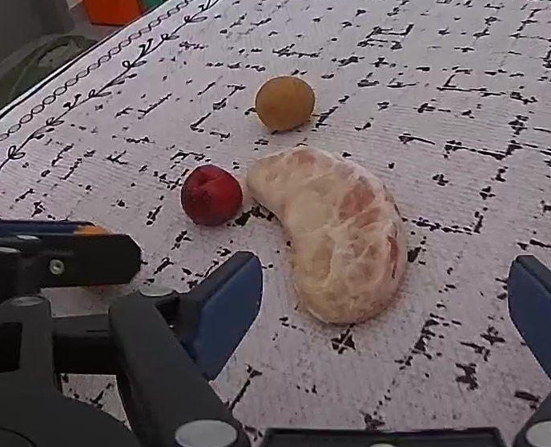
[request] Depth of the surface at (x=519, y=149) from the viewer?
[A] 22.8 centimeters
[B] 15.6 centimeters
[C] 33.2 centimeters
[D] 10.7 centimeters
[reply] A
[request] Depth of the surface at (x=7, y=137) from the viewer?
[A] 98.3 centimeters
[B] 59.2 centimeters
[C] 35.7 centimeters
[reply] C
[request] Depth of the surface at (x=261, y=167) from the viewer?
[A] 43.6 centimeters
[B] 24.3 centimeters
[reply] B
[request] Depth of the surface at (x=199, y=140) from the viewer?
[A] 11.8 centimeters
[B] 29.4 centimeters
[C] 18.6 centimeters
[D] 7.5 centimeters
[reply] B
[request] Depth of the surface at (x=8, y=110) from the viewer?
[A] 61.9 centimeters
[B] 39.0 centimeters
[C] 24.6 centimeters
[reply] B
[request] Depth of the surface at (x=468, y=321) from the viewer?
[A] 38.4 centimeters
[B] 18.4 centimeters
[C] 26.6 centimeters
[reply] B
